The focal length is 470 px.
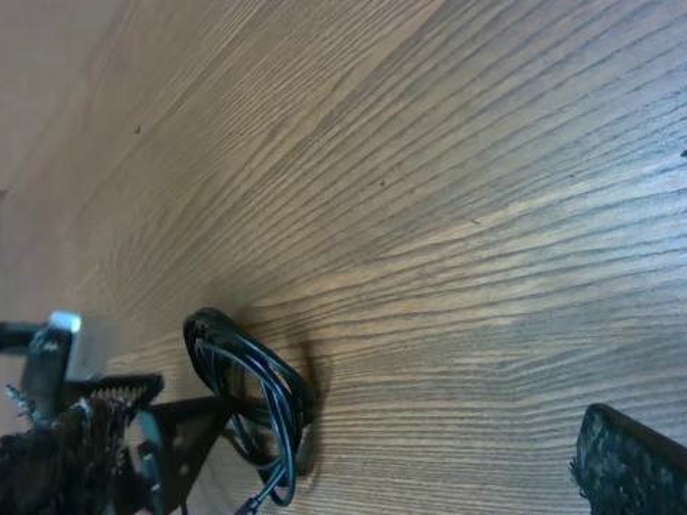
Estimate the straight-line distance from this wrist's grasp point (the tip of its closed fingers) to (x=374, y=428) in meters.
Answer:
0.206

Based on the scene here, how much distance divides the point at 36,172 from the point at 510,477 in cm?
83.7

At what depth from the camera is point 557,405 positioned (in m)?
0.212

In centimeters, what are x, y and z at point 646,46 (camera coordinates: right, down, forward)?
(12.3, -8.6, 18.4)

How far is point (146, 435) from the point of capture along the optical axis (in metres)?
0.290

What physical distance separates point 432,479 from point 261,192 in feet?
0.758

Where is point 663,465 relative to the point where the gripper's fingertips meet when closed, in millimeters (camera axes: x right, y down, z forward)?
(46, -3, -27)

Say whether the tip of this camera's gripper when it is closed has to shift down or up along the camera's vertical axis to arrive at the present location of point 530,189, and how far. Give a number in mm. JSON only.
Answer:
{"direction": "up", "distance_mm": 67}

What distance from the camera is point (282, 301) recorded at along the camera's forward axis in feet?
1.128

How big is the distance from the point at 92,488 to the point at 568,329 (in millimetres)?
192

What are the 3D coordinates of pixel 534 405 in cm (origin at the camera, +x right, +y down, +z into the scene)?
(9.1, 7.1, 21.9)

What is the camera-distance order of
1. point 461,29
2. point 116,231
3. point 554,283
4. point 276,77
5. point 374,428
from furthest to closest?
point 116,231, point 276,77, point 374,428, point 461,29, point 554,283

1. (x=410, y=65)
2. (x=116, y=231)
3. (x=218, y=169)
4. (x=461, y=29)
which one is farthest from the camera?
(x=116, y=231)

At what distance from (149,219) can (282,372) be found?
0.265 meters

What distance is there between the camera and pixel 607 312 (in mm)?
196

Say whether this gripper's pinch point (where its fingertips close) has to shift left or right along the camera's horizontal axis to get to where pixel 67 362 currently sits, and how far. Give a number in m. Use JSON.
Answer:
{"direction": "left", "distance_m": 0.173}

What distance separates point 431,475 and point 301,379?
106mm

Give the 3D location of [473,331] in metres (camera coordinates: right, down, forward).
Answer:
(0.068, 0.038, 0.240)

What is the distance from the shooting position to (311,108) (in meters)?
0.319

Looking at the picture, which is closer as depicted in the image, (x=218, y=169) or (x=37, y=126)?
(x=218, y=169)

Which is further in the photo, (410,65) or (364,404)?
(364,404)

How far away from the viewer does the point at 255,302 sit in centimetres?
36.6

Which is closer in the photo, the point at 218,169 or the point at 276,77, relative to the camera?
the point at 276,77

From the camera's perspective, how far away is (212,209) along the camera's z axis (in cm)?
40.5

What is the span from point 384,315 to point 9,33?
566mm

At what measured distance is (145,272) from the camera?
0.498 meters

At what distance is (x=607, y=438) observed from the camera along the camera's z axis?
8.3 cm
